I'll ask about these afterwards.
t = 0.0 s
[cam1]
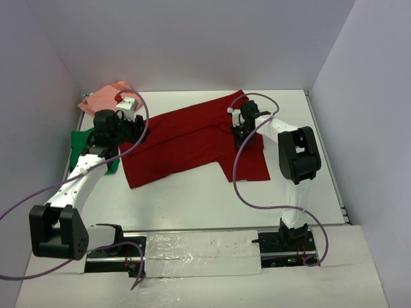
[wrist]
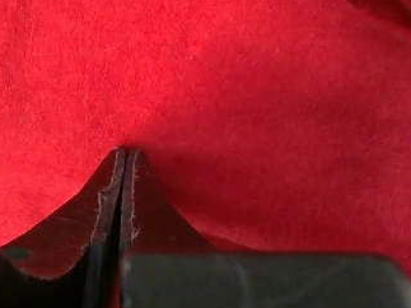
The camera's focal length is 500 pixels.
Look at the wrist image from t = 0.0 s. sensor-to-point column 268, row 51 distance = 12.2 centimetres
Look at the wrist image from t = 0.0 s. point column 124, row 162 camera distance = 13.2 centimetres
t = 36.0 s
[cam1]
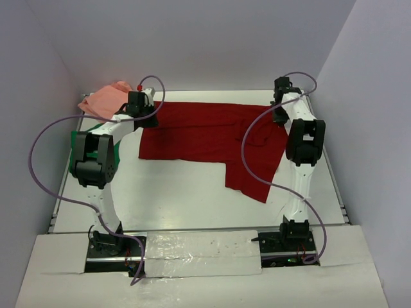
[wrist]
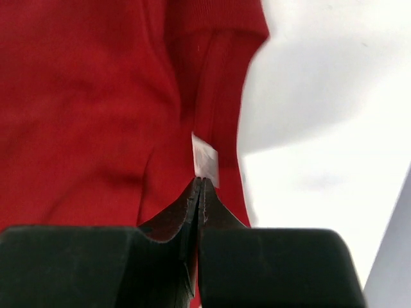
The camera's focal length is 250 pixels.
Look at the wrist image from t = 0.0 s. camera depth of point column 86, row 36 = 12.7 centimetres
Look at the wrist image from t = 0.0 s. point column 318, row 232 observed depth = 14.7 centimetres
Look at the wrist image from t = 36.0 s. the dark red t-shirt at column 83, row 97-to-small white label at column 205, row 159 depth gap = 2.9 centimetres
